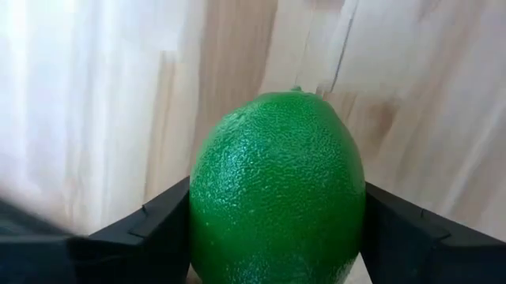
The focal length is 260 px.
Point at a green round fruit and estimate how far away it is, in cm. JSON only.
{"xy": [278, 184], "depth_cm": 7.1}
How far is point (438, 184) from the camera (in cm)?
13.3
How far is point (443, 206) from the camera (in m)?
0.135
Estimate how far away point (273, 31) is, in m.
0.137
